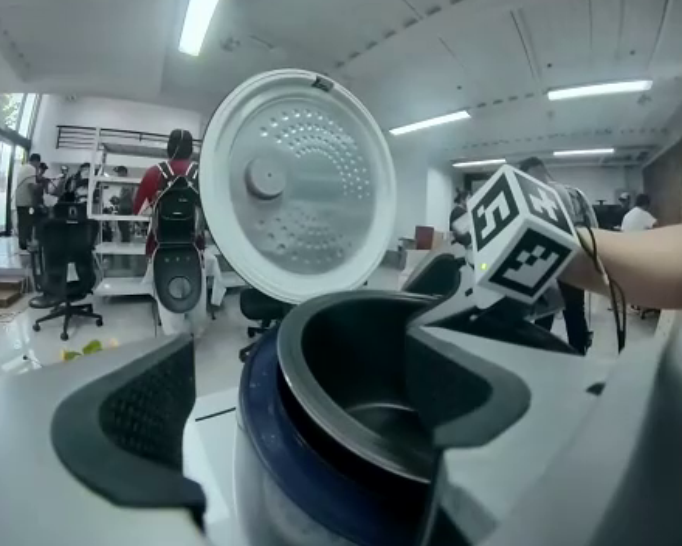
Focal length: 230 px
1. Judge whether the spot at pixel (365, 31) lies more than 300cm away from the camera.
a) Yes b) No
b) No
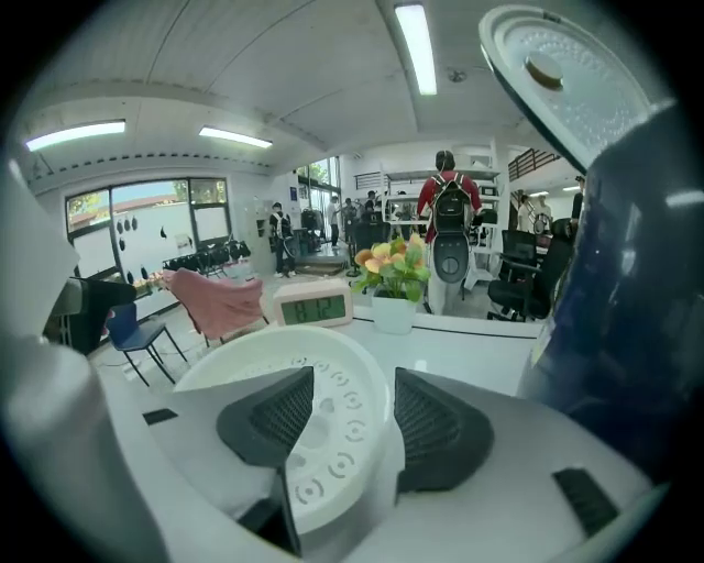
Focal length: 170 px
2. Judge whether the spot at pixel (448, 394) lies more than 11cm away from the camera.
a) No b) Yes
a) No
